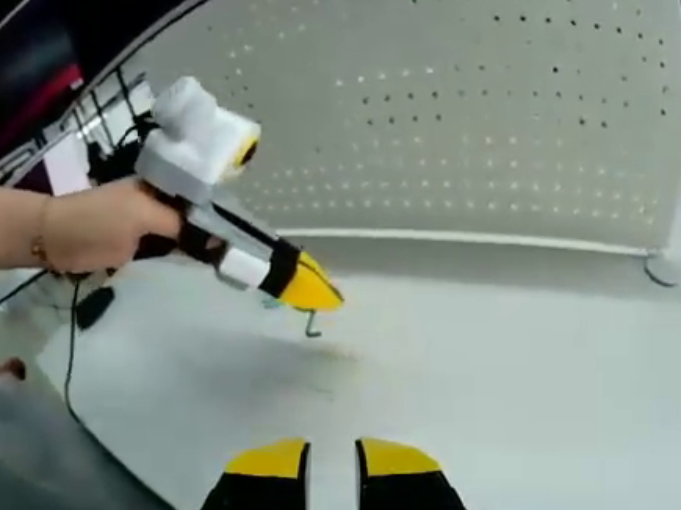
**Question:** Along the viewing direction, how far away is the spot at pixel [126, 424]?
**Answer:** 25.9 cm

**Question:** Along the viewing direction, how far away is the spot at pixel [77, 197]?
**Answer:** 16.3 cm

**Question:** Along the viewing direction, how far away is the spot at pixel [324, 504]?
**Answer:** 17.5 cm

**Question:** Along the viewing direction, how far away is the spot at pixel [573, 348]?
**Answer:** 22.4 cm

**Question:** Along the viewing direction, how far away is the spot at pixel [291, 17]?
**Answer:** 30.5 cm

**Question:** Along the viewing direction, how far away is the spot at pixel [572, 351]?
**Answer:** 22.3 cm

